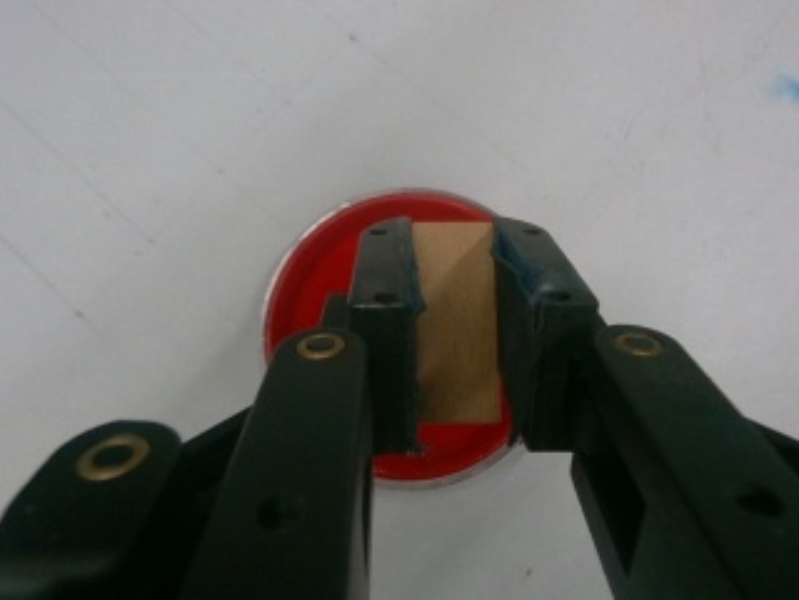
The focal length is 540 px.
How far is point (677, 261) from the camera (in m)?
0.157
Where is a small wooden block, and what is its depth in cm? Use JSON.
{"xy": [453, 243], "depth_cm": 10.2}
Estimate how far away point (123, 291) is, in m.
0.162
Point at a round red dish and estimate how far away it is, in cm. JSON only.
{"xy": [460, 446], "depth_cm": 13.9}
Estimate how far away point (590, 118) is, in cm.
16.6
